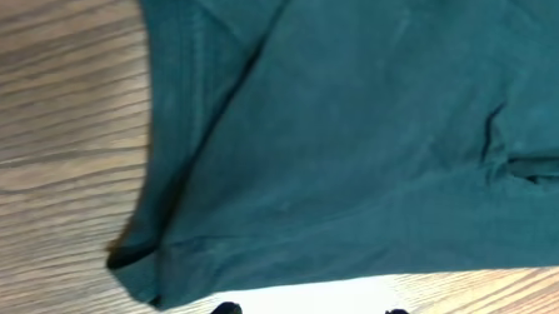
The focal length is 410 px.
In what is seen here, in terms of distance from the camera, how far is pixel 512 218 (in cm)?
25.6

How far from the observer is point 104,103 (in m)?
0.18

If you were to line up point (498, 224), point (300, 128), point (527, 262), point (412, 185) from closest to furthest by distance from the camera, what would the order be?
point (300, 128)
point (412, 185)
point (498, 224)
point (527, 262)

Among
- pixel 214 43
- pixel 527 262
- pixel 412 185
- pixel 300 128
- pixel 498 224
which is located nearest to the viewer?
pixel 214 43

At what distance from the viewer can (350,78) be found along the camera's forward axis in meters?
0.20

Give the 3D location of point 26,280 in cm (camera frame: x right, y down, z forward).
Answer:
(-12.6, 6.2, 21.0)

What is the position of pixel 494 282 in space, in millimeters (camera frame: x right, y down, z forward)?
(163, 94, 288)

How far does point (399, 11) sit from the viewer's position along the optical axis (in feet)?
0.63

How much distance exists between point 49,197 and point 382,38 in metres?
0.17

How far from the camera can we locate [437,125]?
222 millimetres

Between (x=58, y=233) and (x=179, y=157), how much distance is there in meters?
0.07

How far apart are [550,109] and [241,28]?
19.0cm

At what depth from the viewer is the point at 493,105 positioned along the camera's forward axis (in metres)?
0.23

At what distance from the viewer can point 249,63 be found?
19.0 centimetres

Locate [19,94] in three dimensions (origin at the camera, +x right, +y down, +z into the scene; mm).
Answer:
(-106, -25, 176)

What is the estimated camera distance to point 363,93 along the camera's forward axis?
20.5 cm

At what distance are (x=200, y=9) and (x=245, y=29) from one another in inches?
0.80

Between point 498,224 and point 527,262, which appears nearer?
point 498,224

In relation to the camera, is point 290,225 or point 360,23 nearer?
point 360,23

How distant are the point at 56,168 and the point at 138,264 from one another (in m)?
0.06

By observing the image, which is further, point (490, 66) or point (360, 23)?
point (490, 66)

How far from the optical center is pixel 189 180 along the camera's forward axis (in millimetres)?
204

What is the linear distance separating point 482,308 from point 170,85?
27.9 cm
